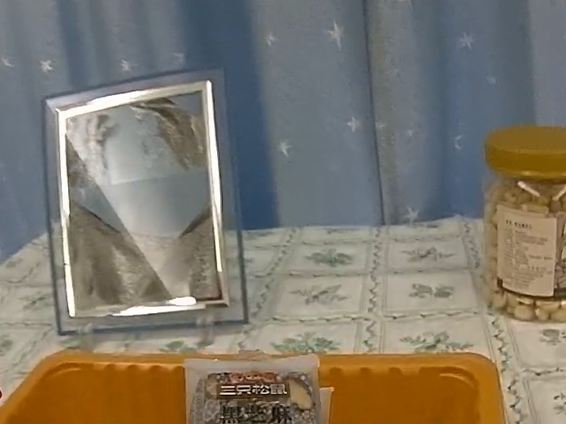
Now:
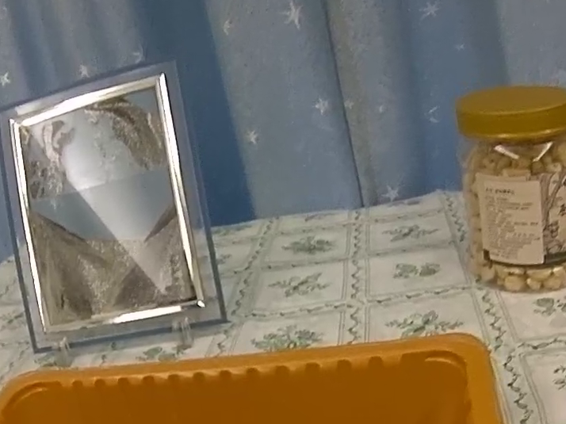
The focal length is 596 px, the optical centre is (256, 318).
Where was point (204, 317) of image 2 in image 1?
[227, 316]
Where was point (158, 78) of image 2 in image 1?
[204, 83]
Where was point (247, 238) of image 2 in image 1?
[270, 244]
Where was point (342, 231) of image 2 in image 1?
[363, 247]
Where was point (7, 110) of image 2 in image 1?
[54, 98]
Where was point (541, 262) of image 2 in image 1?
[550, 295]
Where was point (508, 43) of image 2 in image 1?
[537, 81]
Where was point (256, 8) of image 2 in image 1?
[300, 24]
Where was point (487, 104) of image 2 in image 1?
[515, 141]
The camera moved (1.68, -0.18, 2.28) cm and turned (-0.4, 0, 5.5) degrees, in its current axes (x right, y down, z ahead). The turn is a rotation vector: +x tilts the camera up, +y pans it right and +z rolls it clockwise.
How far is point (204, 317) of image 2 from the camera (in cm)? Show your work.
In image 1: (227, 316)
Lens distortion: small
Without the rotation = (227, 316) rotated by (0.4, 0, -5.5) degrees = (227, 315)
Shift in x = 227 - 204 = 23 px
Pixels from centre = 227 - 256 = -29 px
Depth = (focal length * move right - pixels from centre * move ahead) / shift = (596 * 1.68 - (-29) * 2.28) / 23 = (1001.28 - (-66.12)) / 23 = 1067.4 / 23 = 46.4 cm
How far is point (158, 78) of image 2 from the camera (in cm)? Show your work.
In image 1: (204, 83)
Lens distortion: too large to triangulate
Estimated depth ~ 44.5 cm
